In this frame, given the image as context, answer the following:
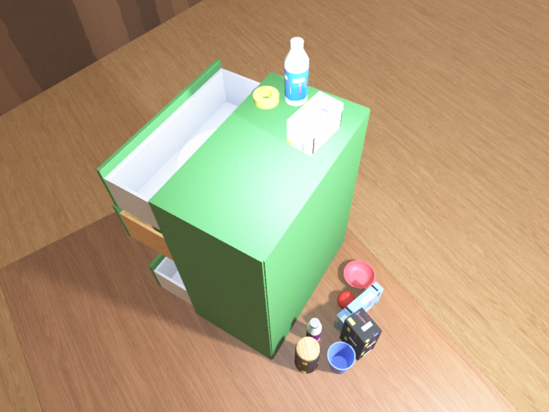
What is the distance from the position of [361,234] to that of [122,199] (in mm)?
1913

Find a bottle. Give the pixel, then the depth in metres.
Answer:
(313,329), 1.349 metres

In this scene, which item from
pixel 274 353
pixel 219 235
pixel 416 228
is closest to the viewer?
pixel 219 235

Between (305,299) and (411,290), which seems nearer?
(305,299)

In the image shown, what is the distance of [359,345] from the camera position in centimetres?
130.3

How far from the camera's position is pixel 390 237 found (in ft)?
8.996

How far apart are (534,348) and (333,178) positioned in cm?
192.5

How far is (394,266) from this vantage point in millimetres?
2625

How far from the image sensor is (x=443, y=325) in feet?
7.909

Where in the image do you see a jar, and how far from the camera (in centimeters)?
(307, 355), 127.1 centimeters

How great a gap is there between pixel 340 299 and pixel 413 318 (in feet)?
0.833

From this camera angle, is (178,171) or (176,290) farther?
(176,290)

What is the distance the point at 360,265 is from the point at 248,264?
748mm

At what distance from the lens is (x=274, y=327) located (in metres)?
1.216

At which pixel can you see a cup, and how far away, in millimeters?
[340, 357], 1395 millimeters

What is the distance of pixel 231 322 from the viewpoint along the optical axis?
4.358 ft

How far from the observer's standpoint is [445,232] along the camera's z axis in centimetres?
275.6

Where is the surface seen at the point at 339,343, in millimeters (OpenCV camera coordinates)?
(197, 418, 1338)

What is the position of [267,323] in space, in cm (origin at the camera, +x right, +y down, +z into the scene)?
(-1.9, 30.3, 114.3)

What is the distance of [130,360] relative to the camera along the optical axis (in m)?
1.408
